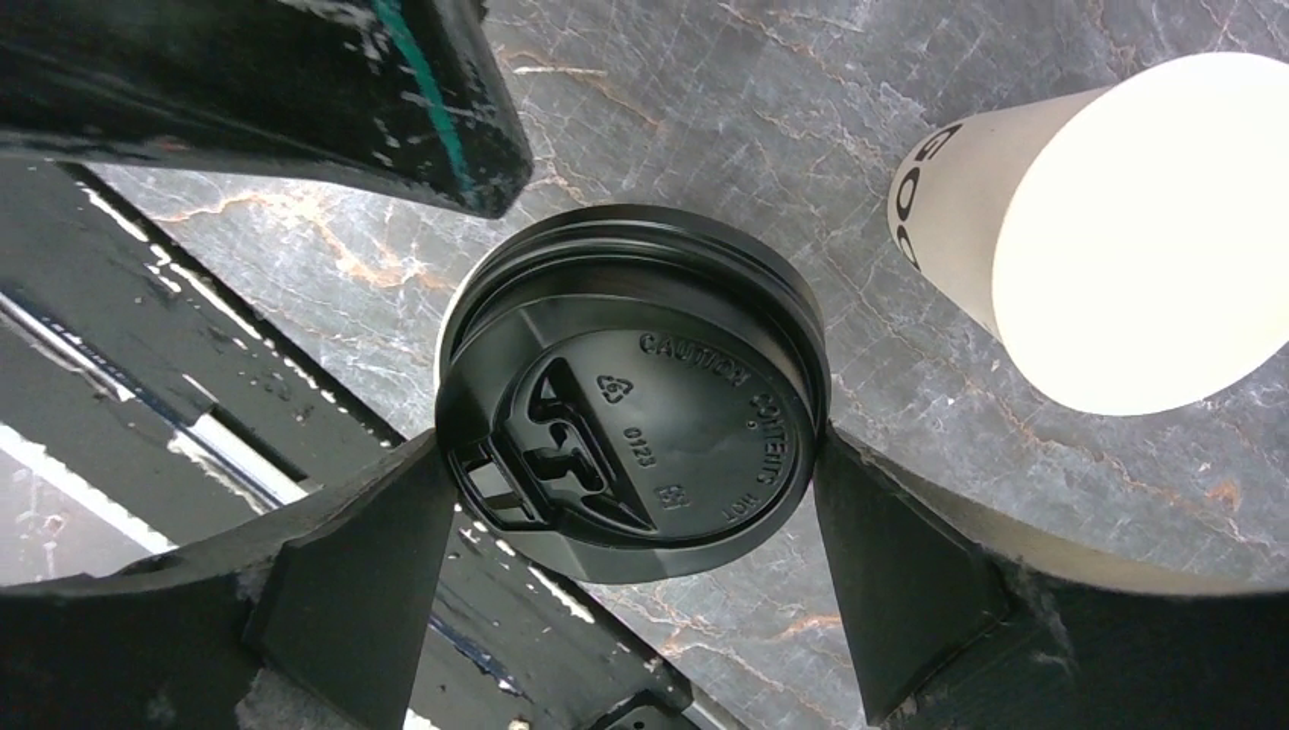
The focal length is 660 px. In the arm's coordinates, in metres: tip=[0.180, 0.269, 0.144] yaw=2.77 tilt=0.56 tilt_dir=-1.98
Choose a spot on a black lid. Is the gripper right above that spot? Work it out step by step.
Black lid: pixel (633, 409)
Where the gripper would land: (634, 441)
Offset right in the picture ≈ 0.000 m
Offset up in the picture ≈ 0.014 m
Picture right, in the arm's axes = (cos(yaw), sin(yaw)) = (cos(2.77), sin(2.77)) = (-0.932, 0.363)
Picture up, in the arm's axes = (-sin(yaw), cos(yaw)) = (-0.363, -0.932)
Move = offset right · picture right + offset up · picture up = 0.000 · (-0.932, 0.363) + 0.014 · (-0.363, -0.932) = (-0.005, -0.013) m
Target = tip + move = (0.180, 0.269) + (-0.005, -0.013) = (0.175, 0.256) m
Length of the move = √((-0.005)² + (-0.013)²) = 0.014 m
Lined up (within 0.02 m)? 0.014 < 0.02, so yes
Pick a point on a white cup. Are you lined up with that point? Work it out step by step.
White cup: pixel (1089, 206)
Where the gripper would land: (634, 441)
Offset right in the picture ≈ 0.110 m
Offset up in the picture ≈ 0.050 m
Picture right, in the arm's axes = (cos(yaw), sin(yaw)) = (cos(2.77), sin(2.77)) = (-0.932, 0.363)
Picture up, in the arm's axes = (-sin(yaw), cos(yaw)) = (-0.363, -0.932)
Move = offset right · picture right + offset up · picture up = 0.110 · (-0.932, 0.363) + 0.050 · (-0.363, -0.932) = (-0.121, -0.007) m
Target = tip + move = (0.180, 0.269) + (-0.121, -0.007) = (0.059, 0.262) m
Length of the move = √((-0.121)² + (-0.007)²) = 0.121 m
Lined up (within 0.02 m)? 0.121 ≥ 0.02, so no
